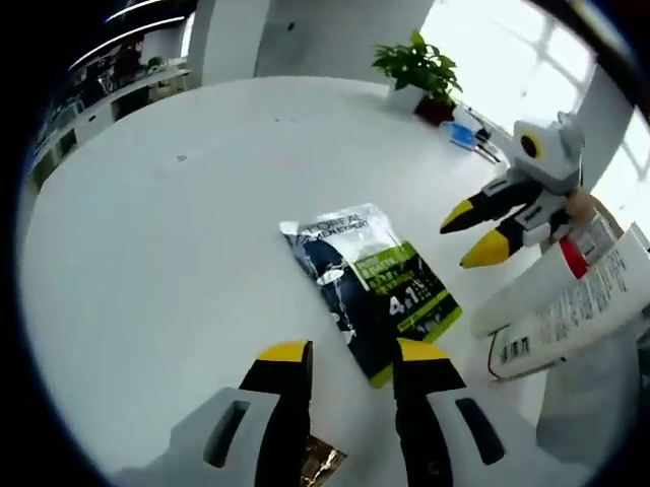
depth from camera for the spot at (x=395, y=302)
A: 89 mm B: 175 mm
B

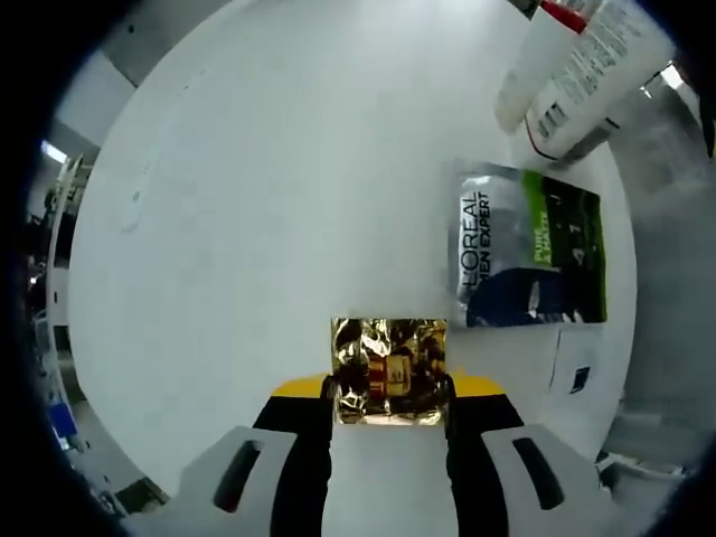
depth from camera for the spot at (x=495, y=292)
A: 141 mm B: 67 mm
A

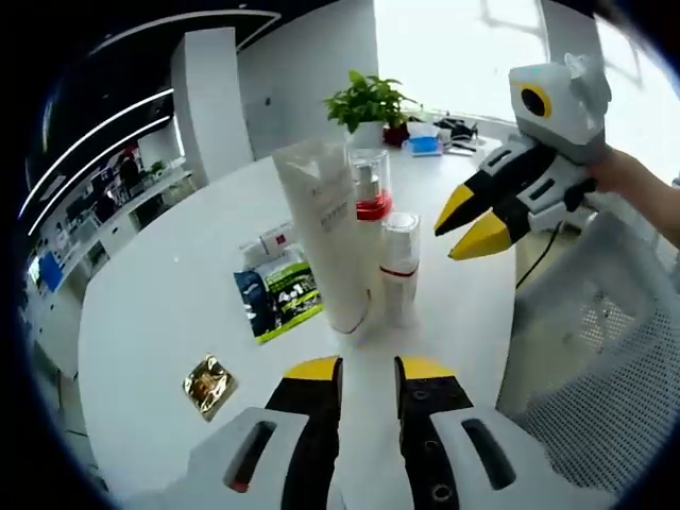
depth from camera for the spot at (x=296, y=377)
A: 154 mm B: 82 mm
B

